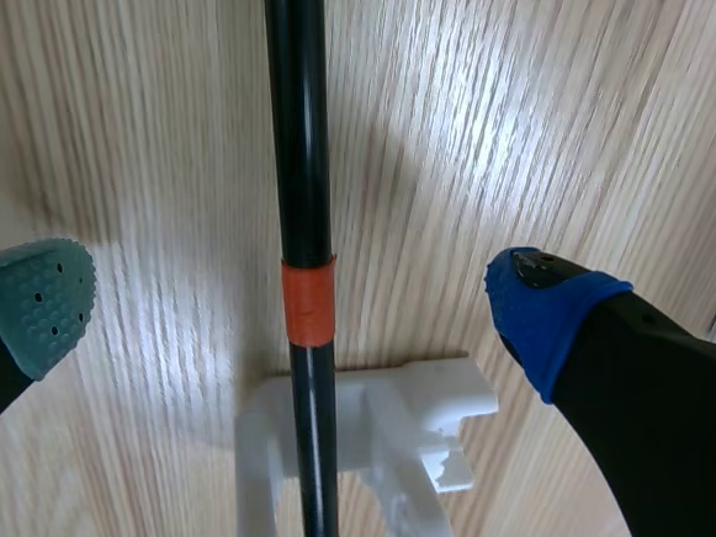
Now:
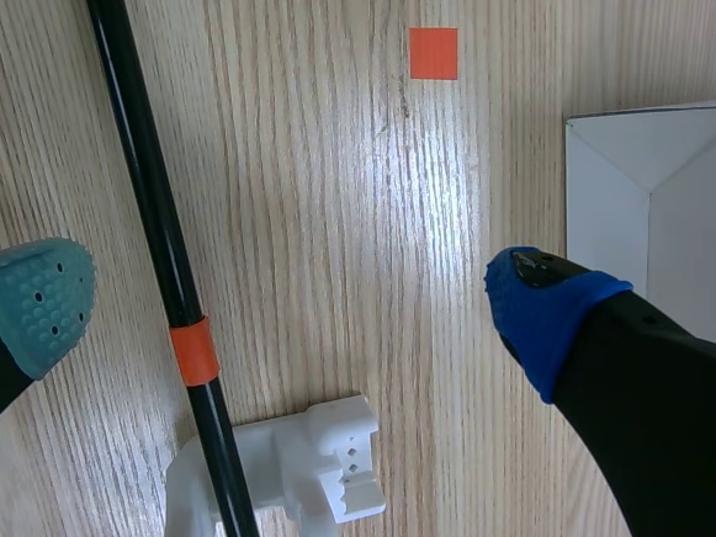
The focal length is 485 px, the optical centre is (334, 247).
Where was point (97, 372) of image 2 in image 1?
[159, 291]
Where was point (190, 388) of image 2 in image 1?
[296, 346]
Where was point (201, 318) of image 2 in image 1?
[329, 260]
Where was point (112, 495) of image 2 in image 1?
[159, 426]
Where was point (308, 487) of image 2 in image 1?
[411, 472]
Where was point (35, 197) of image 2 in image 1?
[97, 29]
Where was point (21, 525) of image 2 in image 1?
[49, 444]
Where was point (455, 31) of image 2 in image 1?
out of view
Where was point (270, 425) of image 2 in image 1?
[362, 380]
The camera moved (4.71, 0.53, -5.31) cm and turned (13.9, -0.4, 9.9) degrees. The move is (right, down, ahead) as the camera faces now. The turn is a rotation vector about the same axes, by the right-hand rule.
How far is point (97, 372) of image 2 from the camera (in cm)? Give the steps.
Same point in image 1: (159, 291)
Lens distortion: small
Without the rotation = (159, 291) rotated by (-13.9, 0.4, -9.9) degrees = (173, 446)
Parallax in x = 173 − 97 = 76 px
Pixels from centre = 173 − 334 = -161 px
Depth = (focal length × move right − pixels from centre × move ahead) / parallax = (485 × 4.71 − (-161) × (-5.31)) / 76 = (2284.35 − 854.91) / 76 = 1429.44 / 76 = 18.8 cm
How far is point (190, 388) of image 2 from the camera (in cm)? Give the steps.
Same point in image 1: (296, 346)
Lens distortion: small
Without the rotation = (296, 346) rotated by (-13.9, 0.4, -9.9) degrees = (326, 482)
Parallax in x = 326 − 190 = 136 px
Pixels from centre = 326 − 334 = -8 px
Depth = (focal length × move right − pixels from centre × move ahead) / parallax = (485 × 4.71 − (-8) × (-5.31)) / 136 = (2284.35 − 42.48) / 136 = 2241.87 / 136 = 16.5 cm
